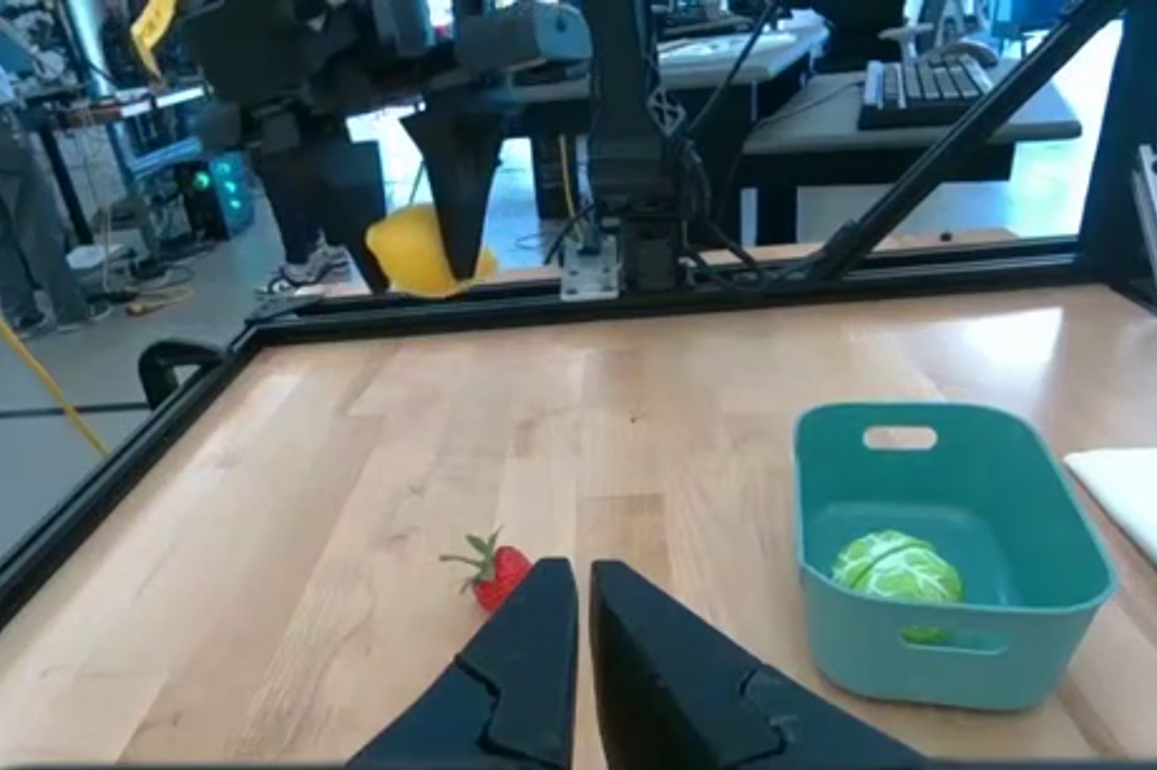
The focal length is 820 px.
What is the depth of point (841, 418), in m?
0.40
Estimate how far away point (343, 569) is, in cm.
43.4
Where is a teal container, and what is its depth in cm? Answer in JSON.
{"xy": [972, 491], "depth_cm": 39.2}
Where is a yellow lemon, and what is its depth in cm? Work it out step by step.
Position in the image: (401, 237)
Opposite edges: (403, 208), (456, 291)
Size in pixels = √((456 − 403)² + (291 − 208)²) = 98 px
Real size ≈ 4.4 cm
Distance = focal length × real size ÷ size in pixels = 820 × 4.4 ÷ 98 = 36.8 cm
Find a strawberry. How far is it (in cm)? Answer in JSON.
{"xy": [501, 564], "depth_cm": 37.9}
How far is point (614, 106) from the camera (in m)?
0.61
